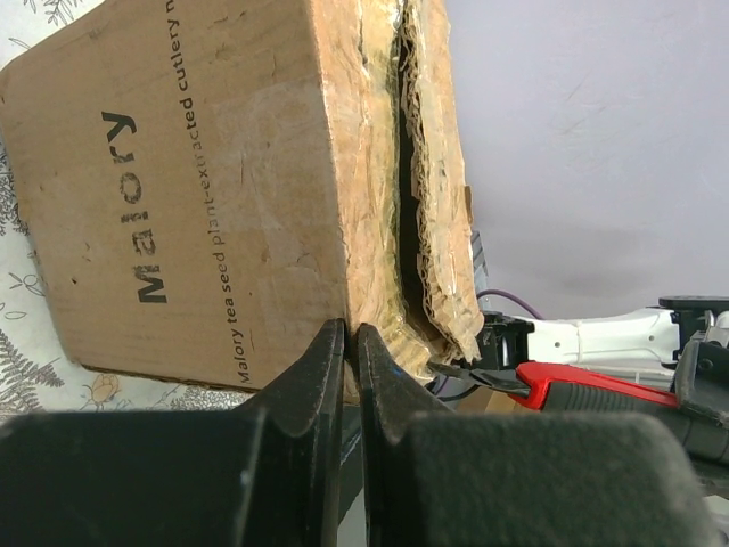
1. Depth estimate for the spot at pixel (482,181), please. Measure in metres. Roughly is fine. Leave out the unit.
0.76
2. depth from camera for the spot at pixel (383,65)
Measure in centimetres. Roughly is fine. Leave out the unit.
15
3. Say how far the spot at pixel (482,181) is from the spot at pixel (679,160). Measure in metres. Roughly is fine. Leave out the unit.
0.27
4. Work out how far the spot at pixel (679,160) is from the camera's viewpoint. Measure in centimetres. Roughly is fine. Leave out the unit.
60
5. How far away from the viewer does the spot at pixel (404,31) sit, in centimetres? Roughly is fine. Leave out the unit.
16
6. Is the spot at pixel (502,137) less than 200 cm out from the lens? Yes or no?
Yes.
